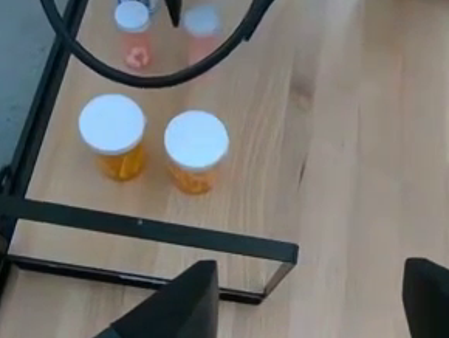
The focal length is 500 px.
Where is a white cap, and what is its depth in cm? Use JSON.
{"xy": [113, 120], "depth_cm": 35.2}
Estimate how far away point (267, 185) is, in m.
0.425
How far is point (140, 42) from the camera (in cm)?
41.5
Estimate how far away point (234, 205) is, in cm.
41.3
